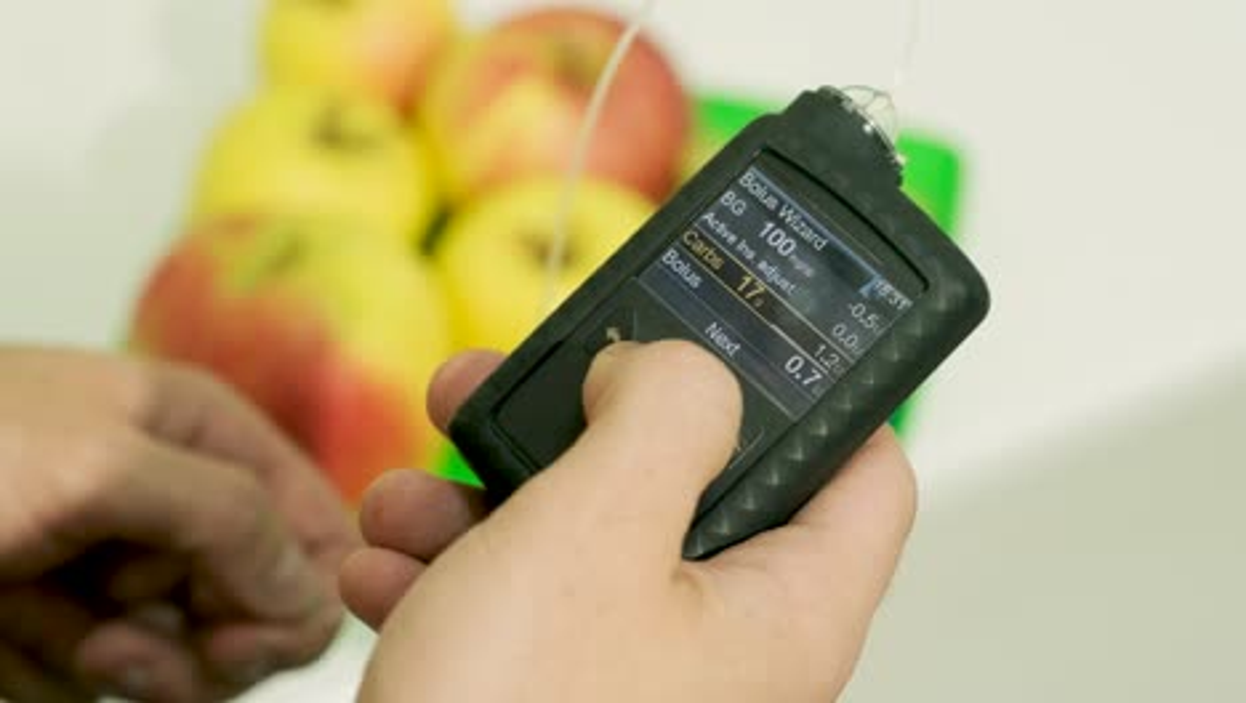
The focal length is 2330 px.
Q1. Quick check: width of the insulin pump seen at x=760, y=307?
[A] 0.03 m [B] 0.05 m
A1. [B]

Q2. Quick check: width of the pump display screen seen at x=776, y=288?
[A] 0.23 m [B] 0.07 m [C] 0.04 m [D] 0.12 m
A2. [C]

Q3. How far off is the insulin pump seen at x=760, y=307 from whoever took this picture?
[A] 0.65 m [B] 0.38 m
A3. [B]

Q4. How long is it, the insulin pump seen at x=760, y=307?
[A] 0.16 m [B] 0.08 m
A4. [B]

